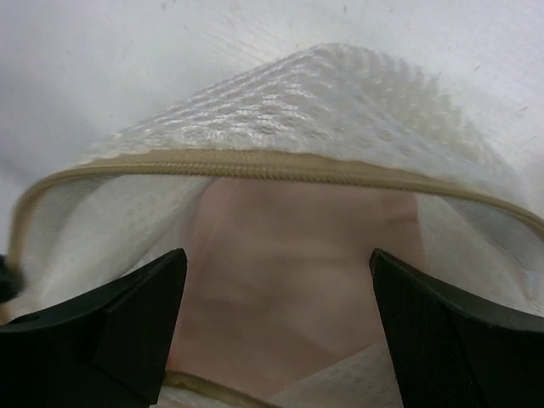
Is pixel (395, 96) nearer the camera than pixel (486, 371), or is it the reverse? pixel (486, 371)
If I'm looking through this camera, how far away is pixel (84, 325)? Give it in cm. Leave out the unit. 7.4
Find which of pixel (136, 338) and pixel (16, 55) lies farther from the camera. pixel (16, 55)
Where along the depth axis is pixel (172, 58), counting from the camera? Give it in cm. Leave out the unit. 18.6
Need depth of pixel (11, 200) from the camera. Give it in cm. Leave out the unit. 22.3
